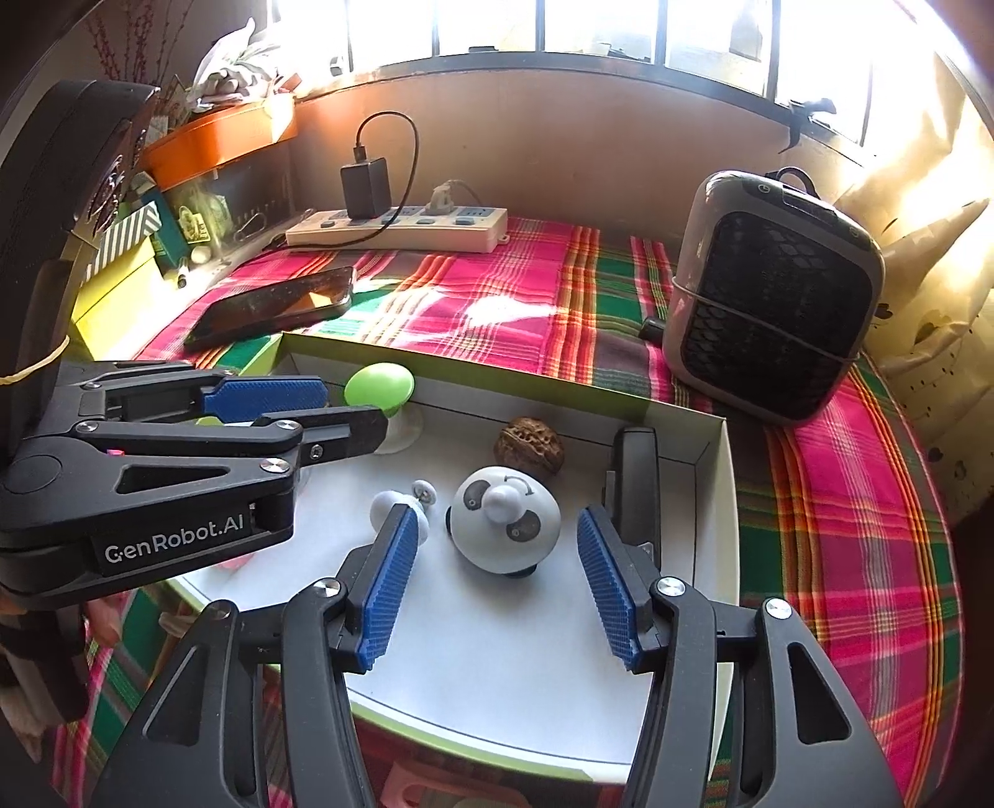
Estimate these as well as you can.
The panda toy is approximately 4.3 centimeters in width.
In camera coordinates, the small heater has a depth of 13.9 centimeters.
Between the walnut and the power strip, the nearer to the camera turns out to be the walnut.
The panda toy appears at a camera distance of 13.7 centimeters.
